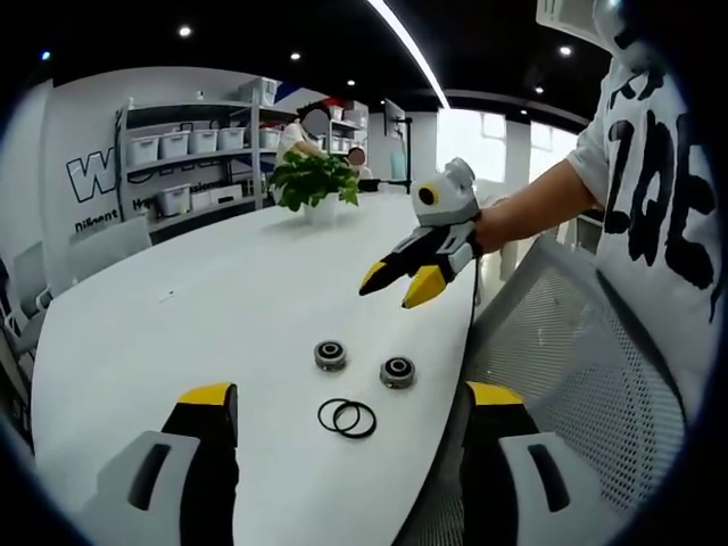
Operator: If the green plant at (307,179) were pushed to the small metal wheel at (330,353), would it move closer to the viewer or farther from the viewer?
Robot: closer
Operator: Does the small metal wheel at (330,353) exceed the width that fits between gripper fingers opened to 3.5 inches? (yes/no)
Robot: no
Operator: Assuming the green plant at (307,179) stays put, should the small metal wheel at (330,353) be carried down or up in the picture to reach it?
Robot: up
